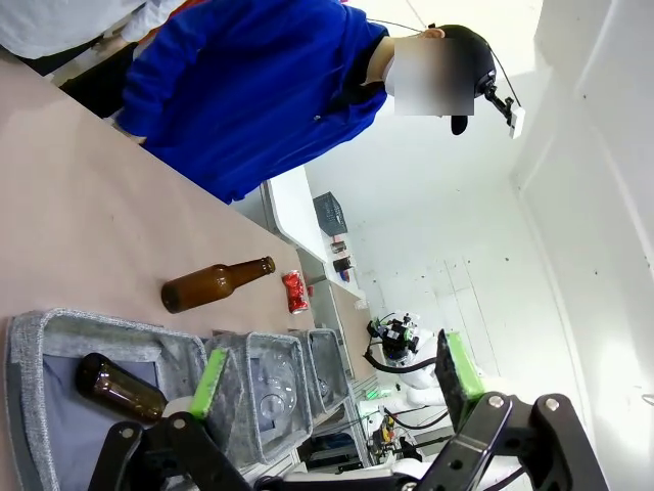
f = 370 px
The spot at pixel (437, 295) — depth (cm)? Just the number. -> 353.0
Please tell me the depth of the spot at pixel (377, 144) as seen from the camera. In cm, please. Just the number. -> 273.0
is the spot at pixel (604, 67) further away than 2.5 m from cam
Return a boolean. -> False
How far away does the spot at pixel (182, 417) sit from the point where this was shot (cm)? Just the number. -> 9.4
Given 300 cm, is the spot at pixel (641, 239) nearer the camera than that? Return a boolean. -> True
